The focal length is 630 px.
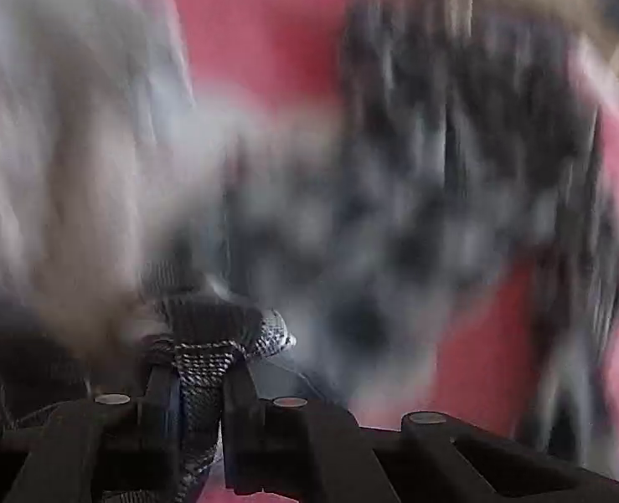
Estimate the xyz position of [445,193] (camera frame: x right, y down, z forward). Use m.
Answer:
(0.098, -0.041, 0.443)

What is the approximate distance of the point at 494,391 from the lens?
0.362 m

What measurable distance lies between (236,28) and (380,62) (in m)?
0.141

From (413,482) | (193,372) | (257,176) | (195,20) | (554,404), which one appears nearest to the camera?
(413,482)

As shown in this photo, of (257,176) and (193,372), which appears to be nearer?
(193,372)

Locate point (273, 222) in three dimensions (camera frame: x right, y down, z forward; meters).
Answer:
(-0.022, -0.019, 0.396)

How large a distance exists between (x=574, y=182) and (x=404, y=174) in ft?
0.496

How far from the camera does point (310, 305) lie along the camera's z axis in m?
0.358

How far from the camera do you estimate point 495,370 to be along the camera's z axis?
37.2cm

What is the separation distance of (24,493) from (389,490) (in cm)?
5.0

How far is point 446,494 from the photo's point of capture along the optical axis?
0.276 ft

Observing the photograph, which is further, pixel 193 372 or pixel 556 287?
pixel 556 287

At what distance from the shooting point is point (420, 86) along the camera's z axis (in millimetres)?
540

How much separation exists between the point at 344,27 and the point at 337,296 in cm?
32.0

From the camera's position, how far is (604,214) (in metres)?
0.475

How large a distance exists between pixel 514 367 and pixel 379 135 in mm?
203

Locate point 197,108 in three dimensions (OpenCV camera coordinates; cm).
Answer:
(-8.2, -10.7, 45.4)

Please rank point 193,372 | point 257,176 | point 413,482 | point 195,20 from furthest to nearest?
point 195,20
point 257,176
point 193,372
point 413,482

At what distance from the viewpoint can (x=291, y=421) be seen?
4.30 inches

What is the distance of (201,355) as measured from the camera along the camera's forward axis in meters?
0.134

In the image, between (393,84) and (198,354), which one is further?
(393,84)

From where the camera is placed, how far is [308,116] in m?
0.494

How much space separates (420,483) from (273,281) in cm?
27.4
